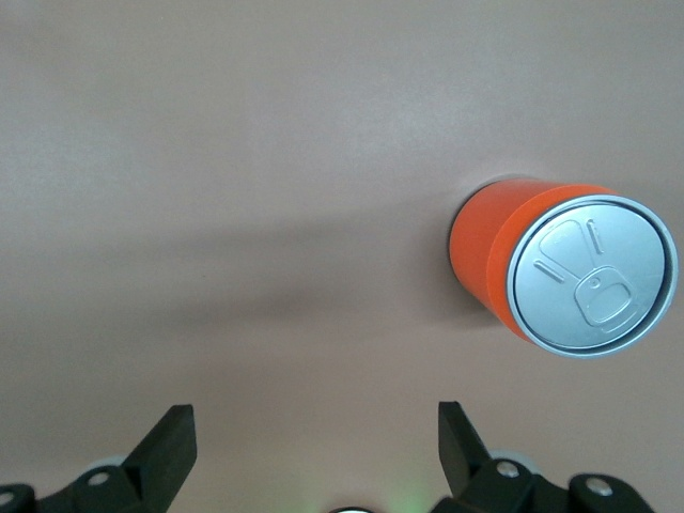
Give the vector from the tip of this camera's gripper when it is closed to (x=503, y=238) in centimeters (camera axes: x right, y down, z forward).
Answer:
(17.3, -7.9, 25.5)

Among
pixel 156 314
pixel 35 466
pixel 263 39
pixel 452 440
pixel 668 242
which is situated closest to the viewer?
pixel 452 440

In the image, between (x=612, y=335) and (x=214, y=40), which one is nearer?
(x=612, y=335)

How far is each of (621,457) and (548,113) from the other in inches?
22.24

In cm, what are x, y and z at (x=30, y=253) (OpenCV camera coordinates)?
(-46.7, -0.7, 60.8)

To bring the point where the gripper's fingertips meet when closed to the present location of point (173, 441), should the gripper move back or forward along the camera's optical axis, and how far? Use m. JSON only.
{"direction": "back", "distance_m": 0.026}

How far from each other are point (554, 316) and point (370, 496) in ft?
1.57

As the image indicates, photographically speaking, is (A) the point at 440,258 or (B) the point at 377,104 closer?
(B) the point at 377,104

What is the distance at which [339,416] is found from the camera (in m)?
0.66

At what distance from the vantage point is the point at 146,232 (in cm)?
60.0

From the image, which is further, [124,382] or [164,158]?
[124,382]

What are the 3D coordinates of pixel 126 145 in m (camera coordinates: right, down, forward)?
(-0.304, -0.157, 0.572)

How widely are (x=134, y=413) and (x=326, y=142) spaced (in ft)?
1.73

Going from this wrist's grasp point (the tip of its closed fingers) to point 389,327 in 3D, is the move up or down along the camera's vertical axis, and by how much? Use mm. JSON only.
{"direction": "down", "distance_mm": 45}

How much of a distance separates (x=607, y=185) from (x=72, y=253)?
780mm

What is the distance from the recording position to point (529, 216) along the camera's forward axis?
401 mm

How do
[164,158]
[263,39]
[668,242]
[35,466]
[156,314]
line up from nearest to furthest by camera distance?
[668,242] → [263,39] → [164,158] → [156,314] → [35,466]

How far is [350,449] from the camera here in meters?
0.68

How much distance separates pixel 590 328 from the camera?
1.347 ft

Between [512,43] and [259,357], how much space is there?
571 mm

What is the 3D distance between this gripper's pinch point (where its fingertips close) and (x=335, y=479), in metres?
0.61

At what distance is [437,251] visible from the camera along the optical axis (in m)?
0.60

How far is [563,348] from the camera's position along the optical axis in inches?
16.41

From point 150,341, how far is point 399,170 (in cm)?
45.7

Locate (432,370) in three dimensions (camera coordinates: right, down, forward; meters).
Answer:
(0.136, 0.174, 0.643)

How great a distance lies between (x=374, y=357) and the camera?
639mm

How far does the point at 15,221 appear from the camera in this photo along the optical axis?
1.961 ft
